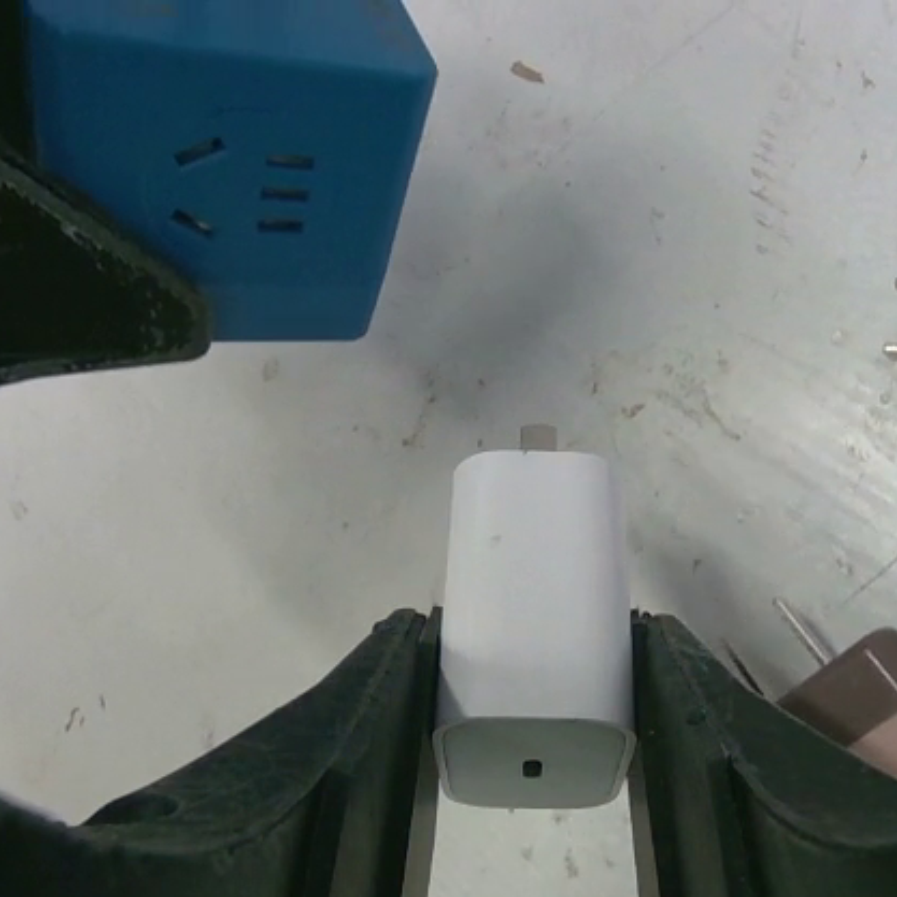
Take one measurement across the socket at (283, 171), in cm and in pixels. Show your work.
Real size ≈ 5.6 cm
Edges: (50, 171), (411, 171)
Size in the image = 411 - 50 = 361 px
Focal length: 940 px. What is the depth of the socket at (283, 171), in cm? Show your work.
Distance from the camera = focal length · real size / size in the image = 940 · 5.6 / 361 = 14.6 cm
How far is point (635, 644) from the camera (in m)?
0.130
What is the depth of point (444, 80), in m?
0.259
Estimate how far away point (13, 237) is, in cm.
13.6
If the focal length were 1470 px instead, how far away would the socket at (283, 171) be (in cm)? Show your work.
Distance from the camera = focal length · real size / size in the image = 1470 · 5.6 / 361 = 22.8 cm
